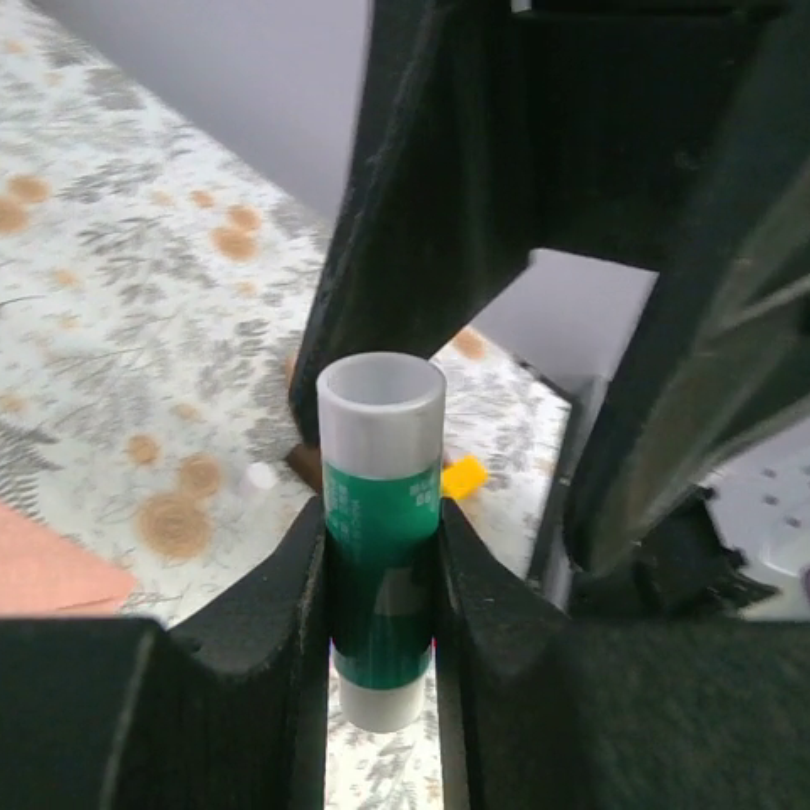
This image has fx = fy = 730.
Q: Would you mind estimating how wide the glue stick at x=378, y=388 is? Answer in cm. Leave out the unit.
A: 1.7
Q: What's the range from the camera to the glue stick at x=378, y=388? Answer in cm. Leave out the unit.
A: 11.2
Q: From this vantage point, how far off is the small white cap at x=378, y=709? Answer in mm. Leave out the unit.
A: 131
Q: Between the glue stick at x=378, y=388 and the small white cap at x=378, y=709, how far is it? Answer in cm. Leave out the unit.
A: 6.0
